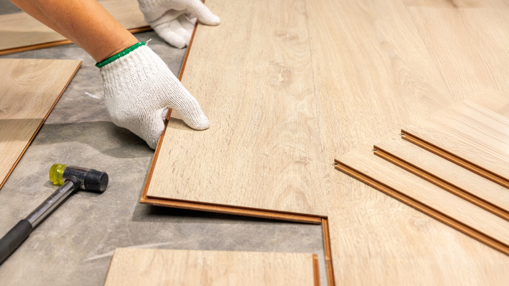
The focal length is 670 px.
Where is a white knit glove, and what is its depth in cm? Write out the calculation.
Pixel: (145, 93)
Edge pixels: (104, 61), (205, 128)
Span in pixels = sqrt((205 - 104)^2 + (128 - 61)^2) = 121 px
Physical span ≈ 15.0 cm
Depth = focal length * physical span / span in pixels = 670 * 15.0 / 121 = 83.1 cm
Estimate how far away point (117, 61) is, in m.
0.810
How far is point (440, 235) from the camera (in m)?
0.731
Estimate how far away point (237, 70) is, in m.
0.969
